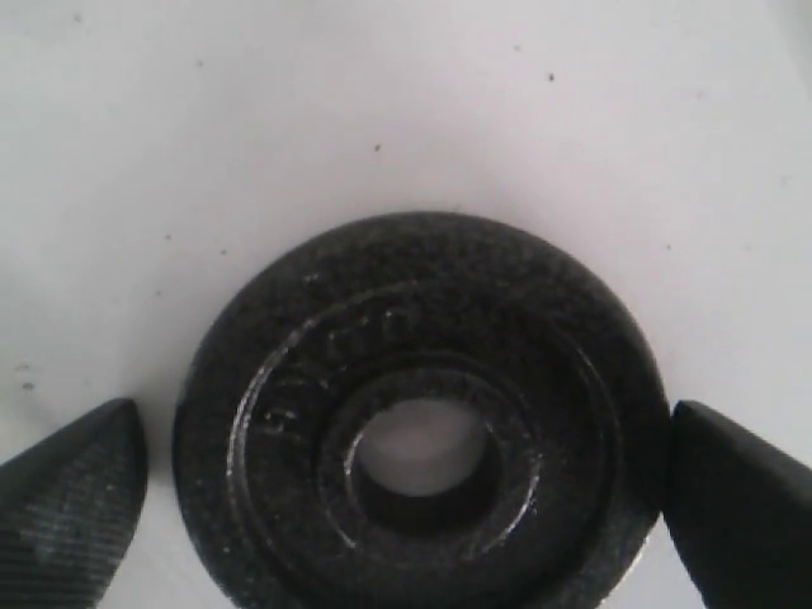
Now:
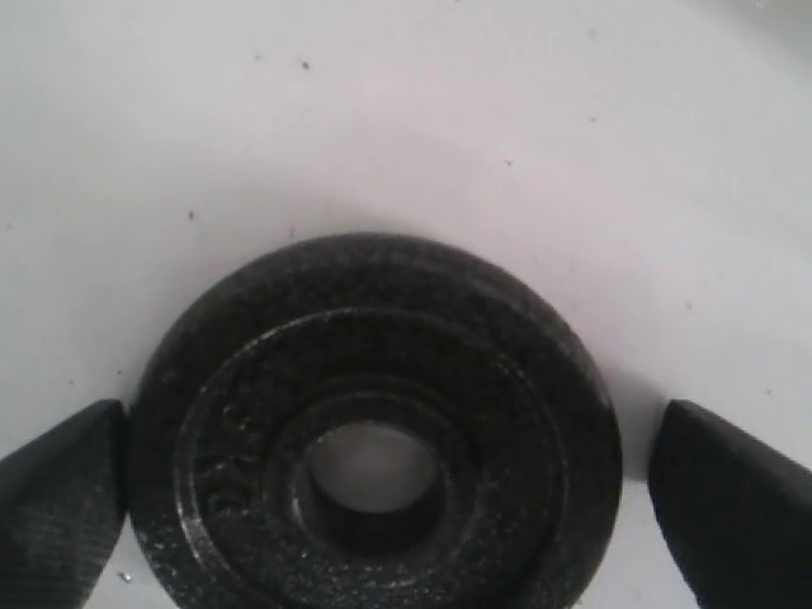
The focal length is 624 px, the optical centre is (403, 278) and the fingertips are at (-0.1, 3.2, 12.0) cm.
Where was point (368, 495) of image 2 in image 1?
[410, 479]
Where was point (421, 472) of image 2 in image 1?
[467, 456]
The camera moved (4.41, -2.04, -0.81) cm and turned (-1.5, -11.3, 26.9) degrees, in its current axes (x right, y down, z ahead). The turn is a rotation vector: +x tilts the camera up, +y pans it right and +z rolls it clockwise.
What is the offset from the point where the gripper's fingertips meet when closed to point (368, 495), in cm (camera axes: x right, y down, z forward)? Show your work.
Match in image 1: (410, 479)
Lens distortion: small
Corrected for the turn = (410, 479) rotated by (1.5, 11.3, -26.9) degrees = (620, 414)
Parallax in x = 620 − 368 = 252 px
Pixels from centre = 620 − 403 = 217 px
Depth = (focal length × move right − pixels from centre × move ahead) / parallax = (624 × 4.41 − 217 × (-0.81)) / 252 = (2751.84 − (-175.77)) / 252 = 2927.61 / 252 = 11.6 cm
Right of the camera = (x − centre x) × depth / focal length = (368 − 403) × 11.6 / 624 = -0.7 cm
Down from the camera = (y − centre y) × depth / focal length = (495 − 278) × 11.6 / 624 = 4.0 cm
From the fingertips = (right, down, depth) − fingertips = (-0.7, 4.0, 11.6) − (-0.1, 3.2, 12.0) = (-0.6, 0.8, -0.4) cm
If I closed now, would that point be between the fingertips? yes
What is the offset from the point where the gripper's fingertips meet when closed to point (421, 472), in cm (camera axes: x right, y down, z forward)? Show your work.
Match in image 1: (467, 456)
Lens distortion: small
Corrected for the turn = (467, 456) rotated by (1.5, 11.3, -26.9) degrees = (665, 368)
Parallax in x = 665 − 421 = 244 px
Pixels from centre = 665 − 403 = 262 px
Depth = (focal length × move right − pixels from centre × move ahead) / parallax = (624 × 4.41 − 262 × (-0.81)) / 244 = (2751.84 − (-212.22)) / 244 = 2964.06 / 244 = 12.1 cm
Right of the camera = (x − centre x) × depth / focal length = (421 − 403) × 12.1 / 624 = 0.3 cm
Down from the camera = (y − centre y) × depth / focal length = (472 − 278) × 12.1 / 624 = 3.8 cm
From the fingertips = (right, down, depth) − fingertips = (0.3, 3.8, 12.1) − (-0.1, 3.2, 12.0) = (0.4, 0.6, 0.1) cm
If I closed now, would that point be between the fingertips? yes
